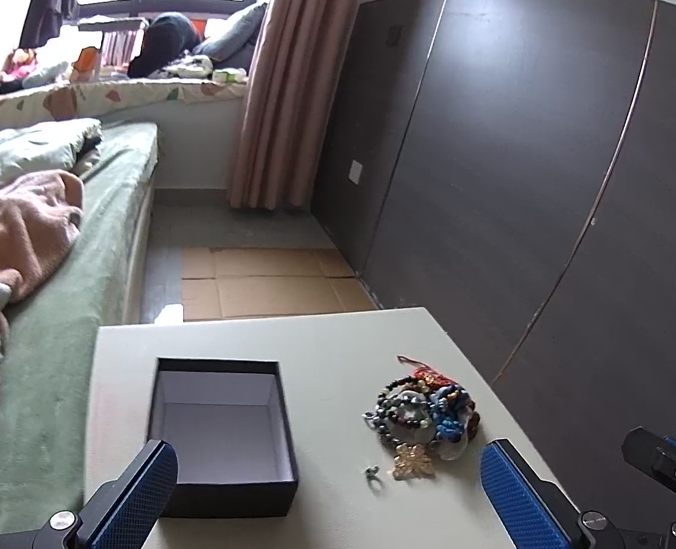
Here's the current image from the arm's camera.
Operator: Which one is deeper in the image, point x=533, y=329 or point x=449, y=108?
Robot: Point x=449, y=108
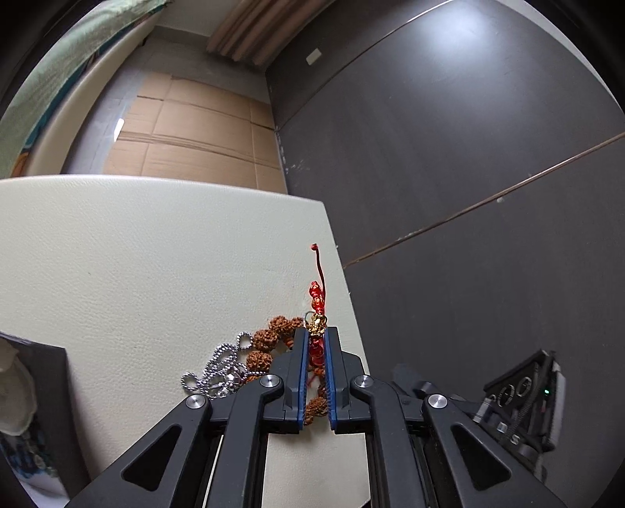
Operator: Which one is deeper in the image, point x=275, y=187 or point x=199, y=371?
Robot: Point x=275, y=187
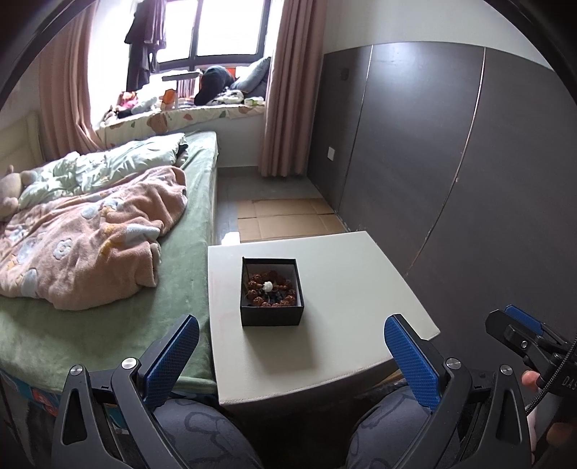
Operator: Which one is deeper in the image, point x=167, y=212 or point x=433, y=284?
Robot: Point x=433, y=284
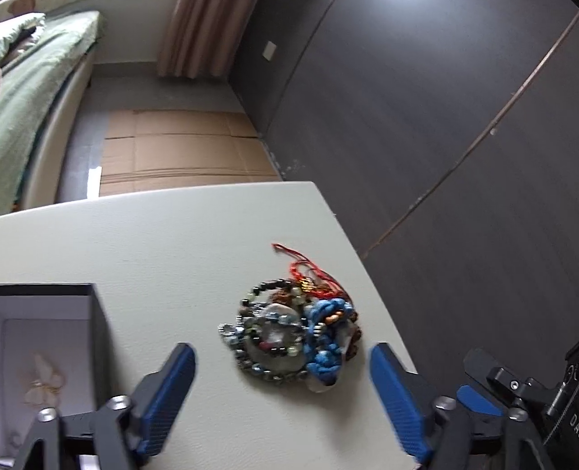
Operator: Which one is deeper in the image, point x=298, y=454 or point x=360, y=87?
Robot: Point x=360, y=87
